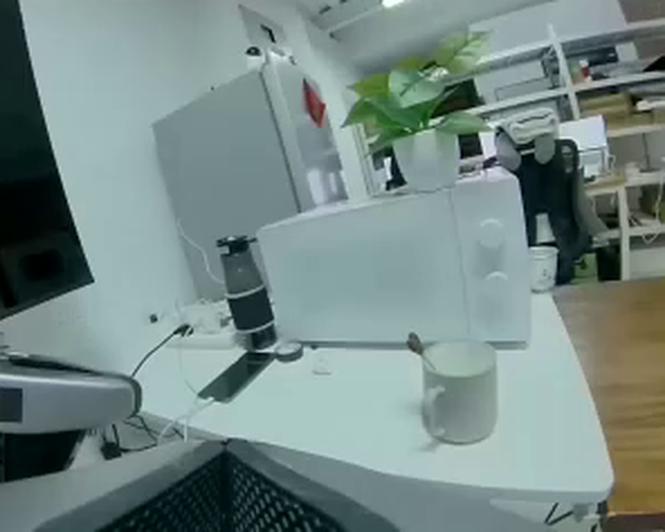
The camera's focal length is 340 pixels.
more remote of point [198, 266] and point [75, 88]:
point [198, 266]
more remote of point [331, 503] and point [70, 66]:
point [70, 66]
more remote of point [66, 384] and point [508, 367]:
point [508, 367]
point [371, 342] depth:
0.621 m
